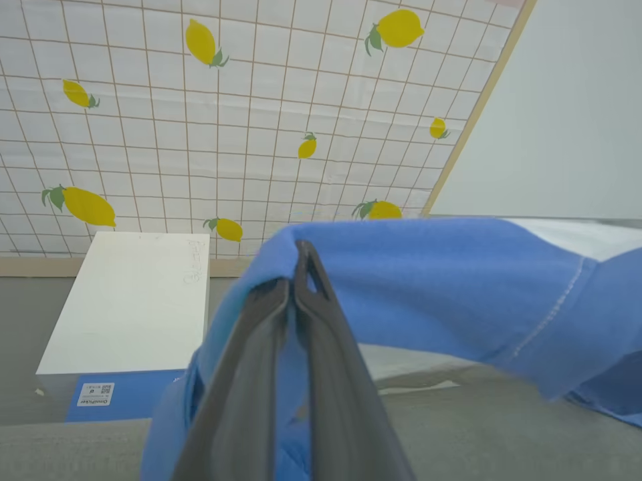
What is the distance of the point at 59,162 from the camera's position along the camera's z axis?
0.463m

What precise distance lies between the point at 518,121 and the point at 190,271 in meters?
0.821

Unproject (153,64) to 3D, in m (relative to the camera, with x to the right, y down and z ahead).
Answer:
(-0.225, -0.239, 0.410)

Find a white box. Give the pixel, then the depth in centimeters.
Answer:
[134, 301], 49.2 centimeters

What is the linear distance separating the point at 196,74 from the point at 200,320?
0.363 m

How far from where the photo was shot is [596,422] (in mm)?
297

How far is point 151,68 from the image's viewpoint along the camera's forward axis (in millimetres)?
412

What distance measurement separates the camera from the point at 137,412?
38.2 centimetres

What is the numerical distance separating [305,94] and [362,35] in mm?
109

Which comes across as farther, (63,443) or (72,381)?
(72,381)

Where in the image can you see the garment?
[455,294]

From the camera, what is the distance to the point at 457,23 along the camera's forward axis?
1.561ft

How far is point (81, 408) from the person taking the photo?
369mm

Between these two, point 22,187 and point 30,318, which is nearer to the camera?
point 22,187

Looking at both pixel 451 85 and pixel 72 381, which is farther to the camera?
pixel 451 85

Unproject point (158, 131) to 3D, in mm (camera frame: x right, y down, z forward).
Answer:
(-248, -167, 472)

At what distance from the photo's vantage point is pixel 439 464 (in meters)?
0.238

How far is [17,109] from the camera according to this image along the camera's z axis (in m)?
0.396

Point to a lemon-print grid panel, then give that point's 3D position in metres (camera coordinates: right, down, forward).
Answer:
(154, 134), at (-0.256, -0.164, 0.473)

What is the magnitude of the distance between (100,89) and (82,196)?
197mm
